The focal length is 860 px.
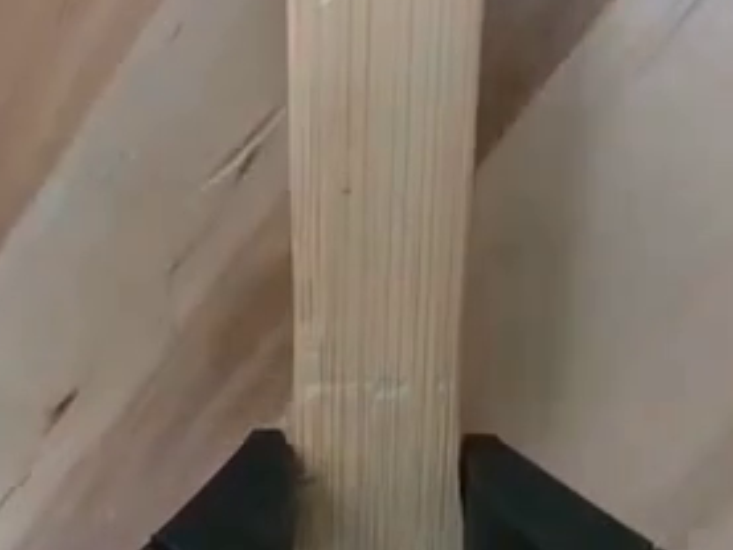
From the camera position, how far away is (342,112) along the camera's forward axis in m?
0.091

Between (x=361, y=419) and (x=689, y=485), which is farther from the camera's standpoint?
(x=689, y=485)

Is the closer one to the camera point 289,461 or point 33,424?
point 289,461

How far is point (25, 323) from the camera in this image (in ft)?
0.373

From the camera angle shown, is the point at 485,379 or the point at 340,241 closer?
the point at 340,241

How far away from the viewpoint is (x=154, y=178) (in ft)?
0.362

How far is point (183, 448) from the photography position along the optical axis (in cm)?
11.8

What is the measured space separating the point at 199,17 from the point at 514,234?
0.048 metres

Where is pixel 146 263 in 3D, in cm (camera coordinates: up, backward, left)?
(0.2, -11.3, 2.9)

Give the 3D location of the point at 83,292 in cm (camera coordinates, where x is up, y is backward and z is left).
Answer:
(-0.2, -11.3, 3.8)

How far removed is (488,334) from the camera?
0.116 meters

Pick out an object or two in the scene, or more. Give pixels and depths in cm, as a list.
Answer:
- pale wooden utensil (385, 167): 9.2 cm

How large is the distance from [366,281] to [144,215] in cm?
3.4

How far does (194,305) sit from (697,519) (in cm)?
7.6

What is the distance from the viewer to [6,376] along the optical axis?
0.378 ft

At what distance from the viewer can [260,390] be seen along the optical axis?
0.383 ft

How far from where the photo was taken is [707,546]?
123mm

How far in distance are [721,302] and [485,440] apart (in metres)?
0.038
